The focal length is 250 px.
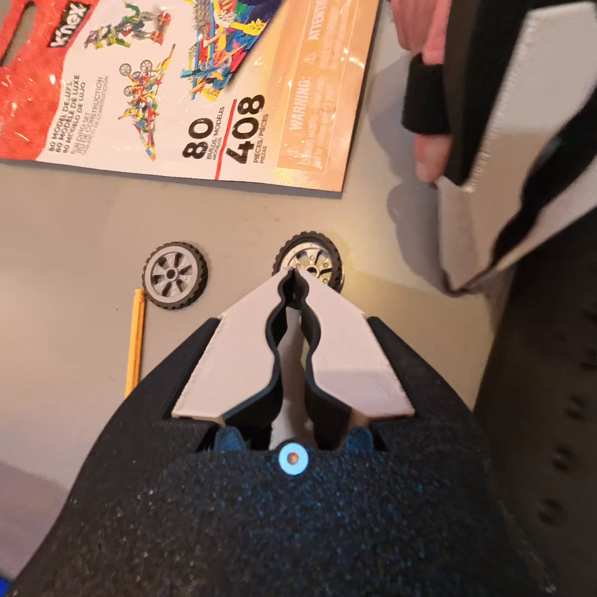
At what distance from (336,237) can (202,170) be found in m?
0.105

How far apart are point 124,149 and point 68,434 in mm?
206

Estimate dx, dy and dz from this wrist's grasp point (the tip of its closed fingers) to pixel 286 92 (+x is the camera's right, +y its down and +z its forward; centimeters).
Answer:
(-0.8, -11.9, 1.2)

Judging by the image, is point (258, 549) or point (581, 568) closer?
point (258, 549)

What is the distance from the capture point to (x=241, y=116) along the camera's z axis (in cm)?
17.1

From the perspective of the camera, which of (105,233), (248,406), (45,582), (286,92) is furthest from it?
(105,233)

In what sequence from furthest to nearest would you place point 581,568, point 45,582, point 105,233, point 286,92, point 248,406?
point 105,233 > point 286,92 > point 581,568 > point 248,406 > point 45,582

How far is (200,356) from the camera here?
8.0cm

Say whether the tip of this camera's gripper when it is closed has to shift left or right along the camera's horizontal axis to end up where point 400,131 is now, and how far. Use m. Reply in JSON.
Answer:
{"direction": "right", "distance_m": 0.065}

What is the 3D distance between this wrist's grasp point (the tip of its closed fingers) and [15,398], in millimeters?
220

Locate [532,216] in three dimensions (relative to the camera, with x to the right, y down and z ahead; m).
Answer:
(0.093, -0.032, 0.099)

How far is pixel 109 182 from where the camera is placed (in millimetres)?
193

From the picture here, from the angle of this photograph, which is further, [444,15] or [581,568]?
[581,568]

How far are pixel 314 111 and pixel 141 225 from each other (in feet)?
0.468

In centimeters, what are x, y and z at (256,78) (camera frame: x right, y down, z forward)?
(-2.9, -15.1, 17.1)

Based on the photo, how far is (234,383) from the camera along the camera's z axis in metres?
0.071

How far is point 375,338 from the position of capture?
0.087m

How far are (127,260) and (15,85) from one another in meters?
0.205

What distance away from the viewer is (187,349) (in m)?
0.082

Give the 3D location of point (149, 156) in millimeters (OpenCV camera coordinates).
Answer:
(-110, -105, 185)

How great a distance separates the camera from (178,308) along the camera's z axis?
0.546 ft

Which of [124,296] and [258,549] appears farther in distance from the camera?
[124,296]

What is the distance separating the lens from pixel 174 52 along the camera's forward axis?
7.66 inches

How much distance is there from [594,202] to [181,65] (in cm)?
26.4

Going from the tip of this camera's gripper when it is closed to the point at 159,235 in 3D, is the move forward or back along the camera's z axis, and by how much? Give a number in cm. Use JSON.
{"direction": "forward", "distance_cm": 2.7}

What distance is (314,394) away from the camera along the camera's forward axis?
0.070m

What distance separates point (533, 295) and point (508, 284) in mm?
18
